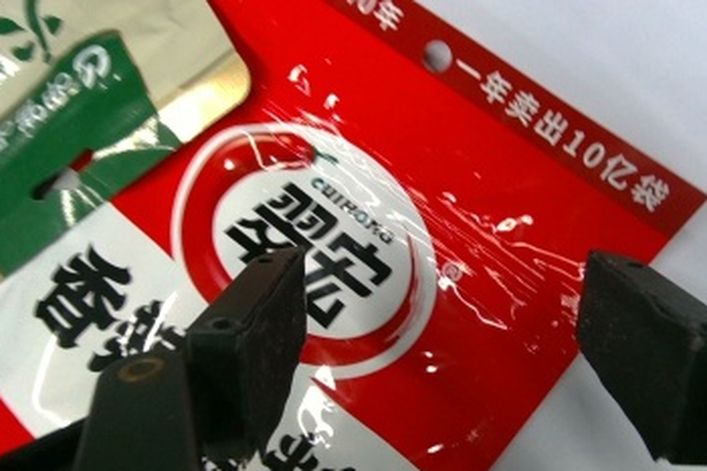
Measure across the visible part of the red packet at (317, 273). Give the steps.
True size ≈ 12.9 cm
Edges: (172, 158), (515, 431)
Apparent size = sqrt((515 - 172)^2 + (431 - 158)^2) = 438 px
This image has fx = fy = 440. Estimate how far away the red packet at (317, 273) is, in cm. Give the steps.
Depth = focal length * true size / apparent size = 440 * 12.9 / 438 = 13.0 cm
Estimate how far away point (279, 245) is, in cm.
13.0
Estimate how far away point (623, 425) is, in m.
0.117
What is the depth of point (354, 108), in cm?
12.9
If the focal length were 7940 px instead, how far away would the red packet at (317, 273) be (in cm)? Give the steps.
Depth = focal length * true size / apparent size = 7940 * 12.9 / 438 = 233.8 cm
